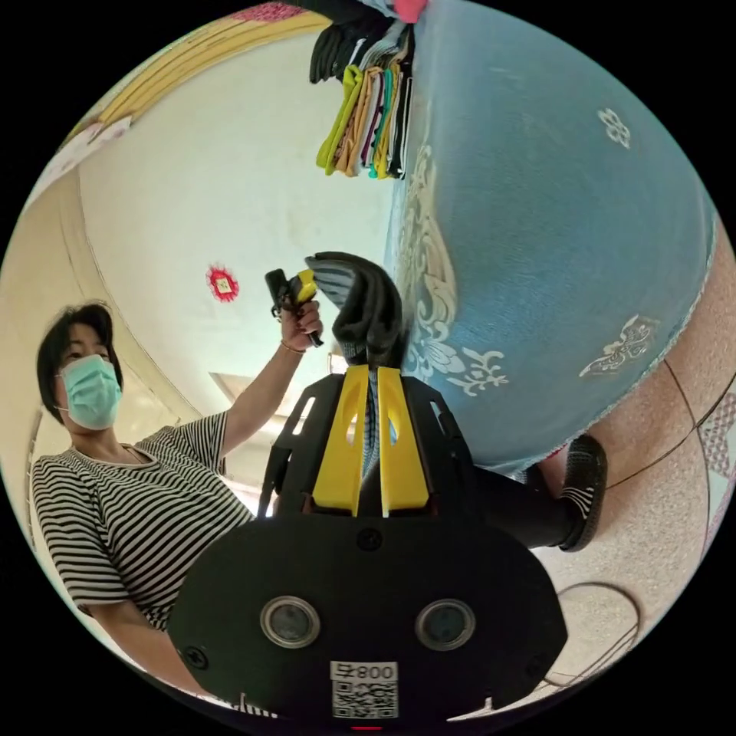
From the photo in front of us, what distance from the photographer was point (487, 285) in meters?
0.116

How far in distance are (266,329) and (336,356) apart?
0.569 m

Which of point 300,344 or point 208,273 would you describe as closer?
point 300,344

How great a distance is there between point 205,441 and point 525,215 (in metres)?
0.593

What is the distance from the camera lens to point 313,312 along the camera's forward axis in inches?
16.81

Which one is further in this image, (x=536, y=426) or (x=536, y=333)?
(x=536, y=426)

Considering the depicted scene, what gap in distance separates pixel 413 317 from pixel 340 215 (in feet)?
3.362

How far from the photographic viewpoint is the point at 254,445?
3.572m

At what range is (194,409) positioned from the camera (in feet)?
8.714

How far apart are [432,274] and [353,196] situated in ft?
3.376

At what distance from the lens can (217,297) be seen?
4.103 ft

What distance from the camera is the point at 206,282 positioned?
3.777ft

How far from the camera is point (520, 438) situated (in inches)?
9.55

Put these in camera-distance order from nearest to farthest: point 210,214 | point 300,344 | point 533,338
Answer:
point 533,338
point 300,344
point 210,214

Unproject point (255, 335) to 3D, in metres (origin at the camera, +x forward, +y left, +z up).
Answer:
(1.507, 0.883, 0.290)

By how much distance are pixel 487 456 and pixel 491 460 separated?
2.7cm

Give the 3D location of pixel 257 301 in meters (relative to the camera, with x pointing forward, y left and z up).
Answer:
(1.284, 0.760, 0.480)

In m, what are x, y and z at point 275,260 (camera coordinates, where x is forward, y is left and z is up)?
(1.072, 0.546, 0.651)

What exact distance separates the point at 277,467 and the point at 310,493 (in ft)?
0.051

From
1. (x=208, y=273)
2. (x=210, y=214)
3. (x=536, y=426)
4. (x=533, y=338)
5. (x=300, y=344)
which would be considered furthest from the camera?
(x=208, y=273)

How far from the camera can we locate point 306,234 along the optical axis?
966 millimetres

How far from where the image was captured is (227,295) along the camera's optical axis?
124.1cm

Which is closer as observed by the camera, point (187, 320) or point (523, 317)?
point (523, 317)
